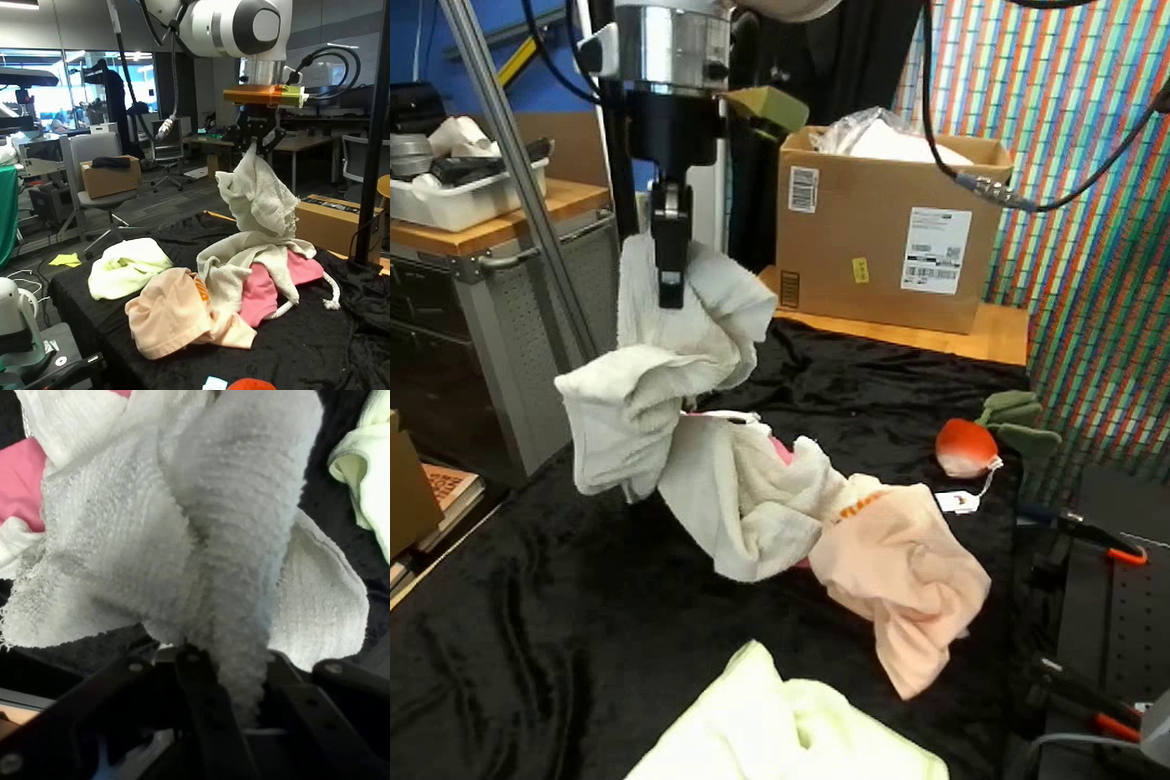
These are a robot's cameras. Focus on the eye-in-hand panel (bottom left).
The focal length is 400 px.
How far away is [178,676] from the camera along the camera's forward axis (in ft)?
0.384

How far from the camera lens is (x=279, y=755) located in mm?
92

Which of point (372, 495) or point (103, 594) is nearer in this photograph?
point (103, 594)

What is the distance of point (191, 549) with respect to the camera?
0.479 ft

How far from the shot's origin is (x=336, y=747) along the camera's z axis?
3.34 inches

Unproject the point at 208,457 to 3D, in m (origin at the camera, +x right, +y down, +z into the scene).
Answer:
(0.004, -0.044, 0.141)

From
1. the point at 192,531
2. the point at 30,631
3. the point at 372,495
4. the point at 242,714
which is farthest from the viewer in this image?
the point at 372,495

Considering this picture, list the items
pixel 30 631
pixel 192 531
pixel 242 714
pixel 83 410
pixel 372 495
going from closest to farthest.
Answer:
1. pixel 242 714
2. pixel 192 531
3. pixel 30 631
4. pixel 83 410
5. pixel 372 495

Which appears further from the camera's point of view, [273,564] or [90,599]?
[90,599]

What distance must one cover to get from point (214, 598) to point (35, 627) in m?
0.096

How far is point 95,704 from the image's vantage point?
0.100m

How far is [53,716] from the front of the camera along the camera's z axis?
9.4 cm

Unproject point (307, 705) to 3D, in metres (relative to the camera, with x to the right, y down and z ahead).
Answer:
(0.027, 0.029, 0.101)

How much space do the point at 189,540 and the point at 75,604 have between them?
0.059m

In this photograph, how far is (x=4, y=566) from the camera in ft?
1.196

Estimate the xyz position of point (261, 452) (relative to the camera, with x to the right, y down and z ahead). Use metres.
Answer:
(0.021, -0.043, 0.132)

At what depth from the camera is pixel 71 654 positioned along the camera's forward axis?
46.7cm

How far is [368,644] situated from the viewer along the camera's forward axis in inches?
22.56

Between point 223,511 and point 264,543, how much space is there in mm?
17

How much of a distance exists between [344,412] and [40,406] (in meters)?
0.309

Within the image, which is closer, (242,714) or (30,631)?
(242,714)

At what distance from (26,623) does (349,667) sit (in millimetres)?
138
